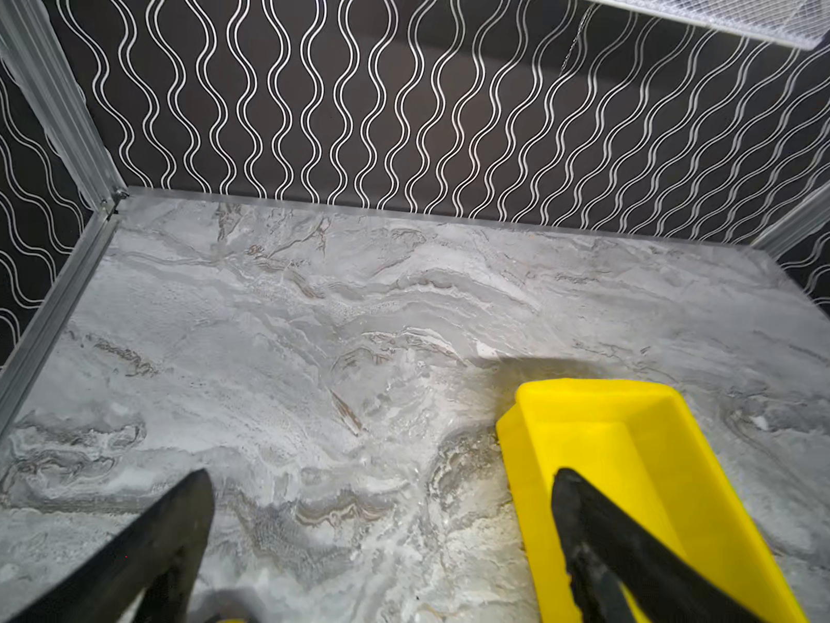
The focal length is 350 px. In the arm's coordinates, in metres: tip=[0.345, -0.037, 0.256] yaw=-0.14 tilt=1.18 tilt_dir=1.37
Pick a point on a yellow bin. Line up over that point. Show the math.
Yellow bin: at (619, 431)
Spot straight below the gripper: (334, 575)
Gap right in the image ≈ 0.308 m
Gap up in the image ≈ 0.121 m
Image right, in the arm's axes = (cos(yaw), sin(yaw)) = (cos(-0.14), sin(-0.14)) = (0.990, -0.140)
Image up, in the arm's axes = (-sin(yaw), cos(yaw)) = (0.140, 0.990)
Move = gap right × image right + gap up × image up = 0.308 × (0.990, -0.140) + 0.121 × (0.140, 0.990) = (0.322, 0.077) m
New position = tip + move = (0.345, -0.037) + (0.322, 0.077) = (0.667, 0.040) m
Length of the move = √(0.322² + 0.077²) = 0.331 m
Lined up before the move (within 0.02 m)? 0.331 ≥ 0.02, so no
